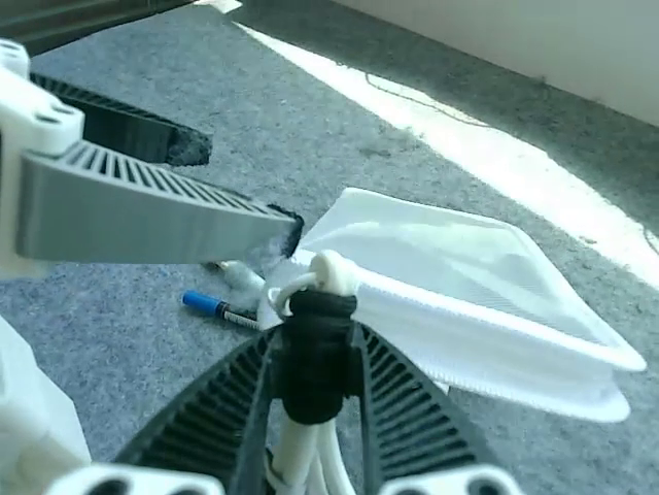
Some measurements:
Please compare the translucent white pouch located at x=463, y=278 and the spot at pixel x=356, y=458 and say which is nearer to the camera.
The spot at pixel x=356, y=458
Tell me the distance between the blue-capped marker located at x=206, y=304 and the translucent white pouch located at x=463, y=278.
17.1 cm
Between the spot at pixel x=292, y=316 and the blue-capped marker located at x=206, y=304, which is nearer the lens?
The spot at pixel x=292, y=316
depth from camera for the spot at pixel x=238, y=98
49.1 cm
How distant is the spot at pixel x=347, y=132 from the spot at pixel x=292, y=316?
34.5 cm
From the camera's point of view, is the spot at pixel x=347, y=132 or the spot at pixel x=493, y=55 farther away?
The spot at pixel x=493, y=55
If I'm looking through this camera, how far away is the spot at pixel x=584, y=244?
33.9 cm
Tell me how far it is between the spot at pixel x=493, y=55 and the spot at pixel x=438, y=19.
8.5 cm
